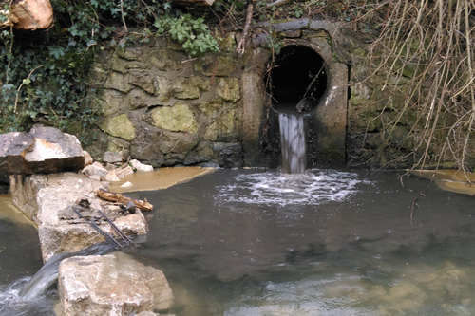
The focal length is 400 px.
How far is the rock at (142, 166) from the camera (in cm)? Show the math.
Endpoints: (129, 161), (153, 170)
True span ≈ 37.5 cm
Span in the image = √((153 - 129)² + (170 - 161)²) = 26 px
Distance = focal length · true span / span in the image = 400 · 37.5 / 26 = 576.9 cm
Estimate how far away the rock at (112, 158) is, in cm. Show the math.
Endpoints: (103, 156), (124, 158)
True span ≈ 31.0 cm
Span in the image = √((124 - 103)² + (158 - 156)²) = 21 px
Distance = focal length · true span / span in the image = 400 · 31.0 / 21 = 590.5 cm
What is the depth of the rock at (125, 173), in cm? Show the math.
Endpoints: (117, 175), (132, 168)
True span ≈ 24.2 cm
Span in the image = √((132 - 117)² + (175 - 168)²) = 17 px
Distance = focal length · true span / span in the image = 400 · 24.2 / 17 = 569.4 cm
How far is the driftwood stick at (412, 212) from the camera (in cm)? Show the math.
Endpoints: (417, 197), (410, 225)
True span ≈ 29.2 cm
Span in the image = √((417 - 410)² + (225 - 197)²) = 29 px
Distance = focal length · true span / span in the image = 400 · 29.2 / 29 = 402.8 cm
